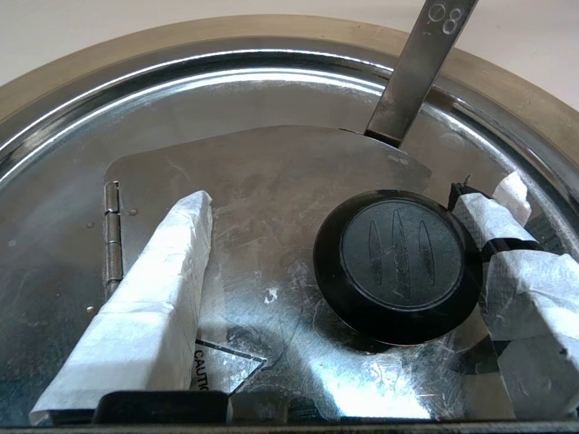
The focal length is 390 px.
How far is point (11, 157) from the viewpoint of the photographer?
14.5 centimetres

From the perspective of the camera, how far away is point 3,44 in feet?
0.615

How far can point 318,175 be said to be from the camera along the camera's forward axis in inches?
5.47

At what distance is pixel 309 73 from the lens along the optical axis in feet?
0.569

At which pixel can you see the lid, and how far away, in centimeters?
[274, 157], 14.4 centimeters

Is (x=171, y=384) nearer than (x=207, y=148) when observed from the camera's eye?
Yes

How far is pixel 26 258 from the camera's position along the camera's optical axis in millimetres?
132

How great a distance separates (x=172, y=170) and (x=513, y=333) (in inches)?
4.82

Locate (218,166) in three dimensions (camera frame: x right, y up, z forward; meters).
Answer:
(-0.026, 0.019, 0.143)

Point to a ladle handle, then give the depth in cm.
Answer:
[418, 67], 13.4 cm

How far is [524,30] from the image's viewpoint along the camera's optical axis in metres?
0.193

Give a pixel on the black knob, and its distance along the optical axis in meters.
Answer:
(400, 260), 0.097 meters

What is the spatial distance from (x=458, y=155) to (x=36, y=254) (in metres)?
0.158

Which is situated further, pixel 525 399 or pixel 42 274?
pixel 42 274

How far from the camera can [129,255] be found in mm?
131

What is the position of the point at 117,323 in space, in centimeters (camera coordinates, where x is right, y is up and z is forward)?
(-3.3, -2.0, 7.4)

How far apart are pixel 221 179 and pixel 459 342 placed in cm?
9.3

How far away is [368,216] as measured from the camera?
102mm

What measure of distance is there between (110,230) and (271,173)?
6.0 centimetres

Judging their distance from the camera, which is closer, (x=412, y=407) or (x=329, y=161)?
(x=412, y=407)
